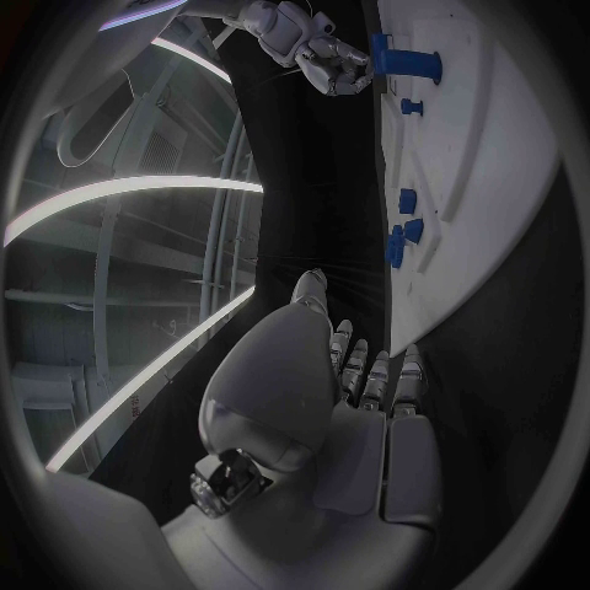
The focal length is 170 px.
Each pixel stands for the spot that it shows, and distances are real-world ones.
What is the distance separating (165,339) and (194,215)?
1.65 meters

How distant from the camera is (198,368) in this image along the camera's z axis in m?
1.00

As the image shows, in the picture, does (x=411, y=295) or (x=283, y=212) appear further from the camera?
(x=283, y=212)

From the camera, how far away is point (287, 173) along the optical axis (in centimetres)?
155.6

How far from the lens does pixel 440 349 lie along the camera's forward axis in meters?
0.10

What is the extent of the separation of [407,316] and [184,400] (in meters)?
1.15

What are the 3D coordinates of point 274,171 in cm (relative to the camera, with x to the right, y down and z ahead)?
(-23.8, -107.9, 158.1)

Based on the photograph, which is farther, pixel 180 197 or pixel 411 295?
pixel 180 197

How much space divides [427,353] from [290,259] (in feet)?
5.30

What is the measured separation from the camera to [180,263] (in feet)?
7.10

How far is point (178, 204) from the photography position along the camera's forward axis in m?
1.93

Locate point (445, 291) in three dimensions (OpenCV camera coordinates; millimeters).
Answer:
(115, -3, 97)

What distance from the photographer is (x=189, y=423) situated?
27.68 inches

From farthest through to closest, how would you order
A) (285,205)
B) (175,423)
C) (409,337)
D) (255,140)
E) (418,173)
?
1. (285,205)
2. (255,140)
3. (175,423)
4. (409,337)
5. (418,173)

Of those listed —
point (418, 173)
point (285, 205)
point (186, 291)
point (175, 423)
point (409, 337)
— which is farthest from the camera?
point (186, 291)

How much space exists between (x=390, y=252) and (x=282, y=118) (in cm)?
144.8

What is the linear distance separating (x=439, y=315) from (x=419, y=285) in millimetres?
57

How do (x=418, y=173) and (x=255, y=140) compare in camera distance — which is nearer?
(x=418, y=173)

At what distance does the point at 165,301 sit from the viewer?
2.04 meters

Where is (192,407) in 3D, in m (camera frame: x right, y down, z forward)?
(-0.618, 0.526, 0.783)

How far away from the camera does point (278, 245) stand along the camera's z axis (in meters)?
1.81

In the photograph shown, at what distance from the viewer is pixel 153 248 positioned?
5.670 ft

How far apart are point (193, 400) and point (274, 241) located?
58.54 inches
